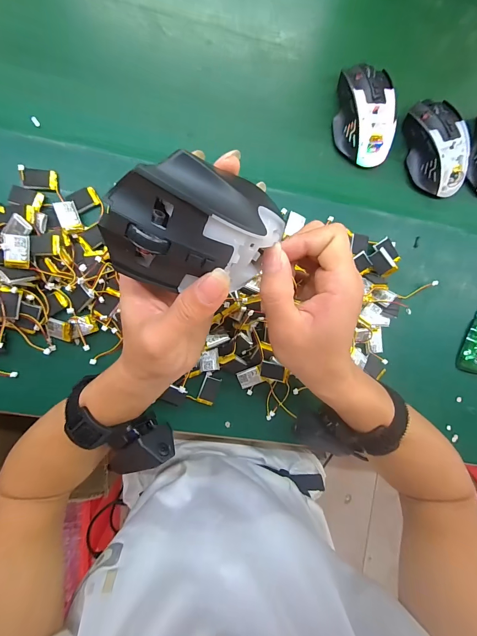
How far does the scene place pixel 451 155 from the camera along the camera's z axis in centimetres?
37.3

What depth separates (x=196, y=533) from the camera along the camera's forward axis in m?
0.334

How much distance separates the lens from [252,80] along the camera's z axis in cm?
37.2

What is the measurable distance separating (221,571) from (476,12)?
76.3 centimetres

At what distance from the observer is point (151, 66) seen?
35.8 centimetres

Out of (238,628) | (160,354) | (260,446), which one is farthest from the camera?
(260,446)

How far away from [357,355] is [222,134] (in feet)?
1.012

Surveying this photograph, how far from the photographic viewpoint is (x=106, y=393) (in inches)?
9.61

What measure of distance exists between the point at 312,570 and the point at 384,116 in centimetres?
47.6

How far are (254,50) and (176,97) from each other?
4.39 inches

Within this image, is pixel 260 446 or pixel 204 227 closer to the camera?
pixel 204 227

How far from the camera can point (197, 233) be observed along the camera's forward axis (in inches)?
6.34

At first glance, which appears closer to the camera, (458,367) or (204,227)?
(204,227)

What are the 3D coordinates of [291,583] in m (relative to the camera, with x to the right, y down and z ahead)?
(0.045, 0.226, 0.264)

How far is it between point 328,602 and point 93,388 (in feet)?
0.815

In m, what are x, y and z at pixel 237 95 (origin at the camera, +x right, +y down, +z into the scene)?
(-0.001, -0.266, 0.372)

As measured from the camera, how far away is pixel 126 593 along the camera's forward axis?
0.848 ft

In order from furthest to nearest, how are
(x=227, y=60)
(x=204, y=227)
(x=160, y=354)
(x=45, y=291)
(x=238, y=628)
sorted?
1. (x=227, y=60)
2. (x=45, y=291)
3. (x=238, y=628)
4. (x=160, y=354)
5. (x=204, y=227)

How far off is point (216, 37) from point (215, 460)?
0.533 metres

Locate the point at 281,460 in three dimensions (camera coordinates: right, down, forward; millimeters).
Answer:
(65, 216, 471)

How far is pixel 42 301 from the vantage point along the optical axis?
12.99 inches

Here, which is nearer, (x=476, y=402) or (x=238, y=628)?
(x=238, y=628)

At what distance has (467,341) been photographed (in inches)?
15.68
